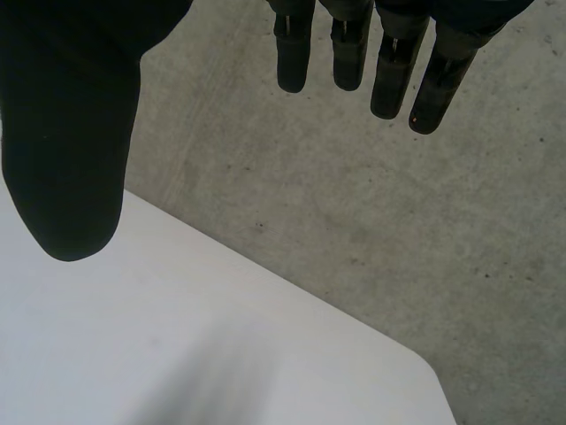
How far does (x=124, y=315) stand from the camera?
446mm

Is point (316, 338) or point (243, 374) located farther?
point (316, 338)

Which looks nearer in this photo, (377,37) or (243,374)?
(243,374)

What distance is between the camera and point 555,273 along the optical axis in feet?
2.089

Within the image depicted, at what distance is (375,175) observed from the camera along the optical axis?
66.3 centimetres

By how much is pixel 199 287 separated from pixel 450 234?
1.546 ft

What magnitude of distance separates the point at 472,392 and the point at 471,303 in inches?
8.15

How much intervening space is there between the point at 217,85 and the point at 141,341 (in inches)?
18.86

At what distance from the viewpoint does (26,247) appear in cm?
46.4

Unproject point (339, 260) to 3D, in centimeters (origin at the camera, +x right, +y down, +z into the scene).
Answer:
(12.0, 10.4, 71.0)

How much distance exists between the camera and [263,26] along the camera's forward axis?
643 millimetres

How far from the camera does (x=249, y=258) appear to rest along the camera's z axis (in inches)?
29.08

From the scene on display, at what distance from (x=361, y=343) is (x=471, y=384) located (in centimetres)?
28.2

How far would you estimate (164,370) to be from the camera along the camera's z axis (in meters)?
0.408

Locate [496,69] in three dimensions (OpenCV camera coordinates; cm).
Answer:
(36.5, -23.6, 58.1)

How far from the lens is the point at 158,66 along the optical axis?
27.21 inches

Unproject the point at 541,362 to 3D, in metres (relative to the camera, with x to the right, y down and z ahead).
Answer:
(0.516, 0.302, 0.681)

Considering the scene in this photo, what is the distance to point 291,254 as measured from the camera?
724mm

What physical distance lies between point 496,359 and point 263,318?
493 millimetres

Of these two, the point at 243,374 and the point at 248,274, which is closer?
the point at 243,374

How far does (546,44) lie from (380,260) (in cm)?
45.5
